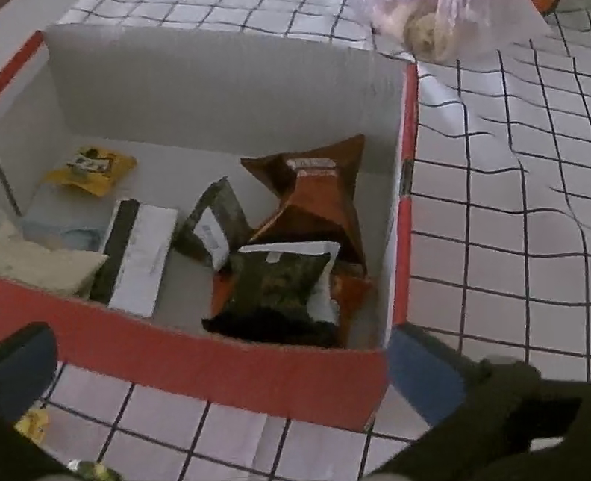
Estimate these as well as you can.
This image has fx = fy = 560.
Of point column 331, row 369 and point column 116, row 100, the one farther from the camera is point column 116, row 100.
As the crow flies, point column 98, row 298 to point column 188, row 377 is 0.08 meters.
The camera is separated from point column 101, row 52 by 0.38 meters.
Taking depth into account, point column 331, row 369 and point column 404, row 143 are 0.14 meters apart.
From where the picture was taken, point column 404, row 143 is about 0.31 meters away.
